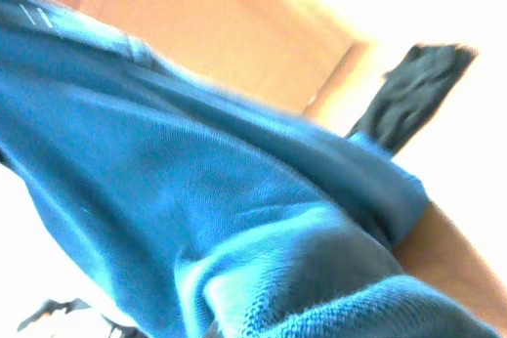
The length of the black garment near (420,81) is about 170 millimeters.
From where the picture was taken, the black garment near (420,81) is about 474 millimeters away.
